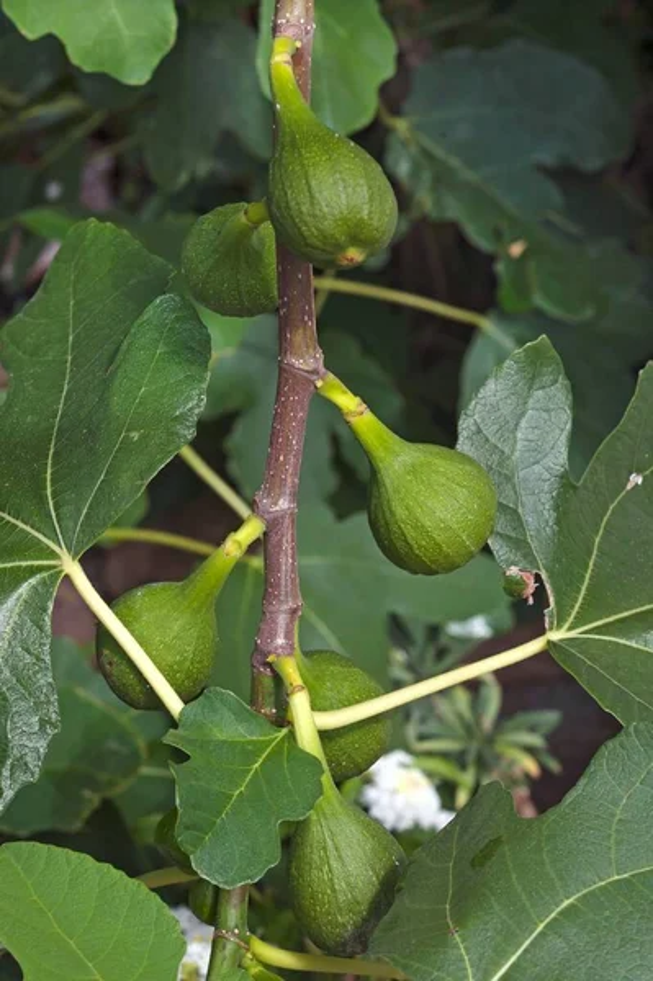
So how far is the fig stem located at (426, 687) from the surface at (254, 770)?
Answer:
~0.069 m
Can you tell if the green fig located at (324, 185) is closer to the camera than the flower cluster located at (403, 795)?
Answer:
Yes
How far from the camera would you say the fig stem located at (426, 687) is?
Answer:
~0.636 m
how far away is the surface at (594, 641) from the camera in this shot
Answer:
~0.665 m
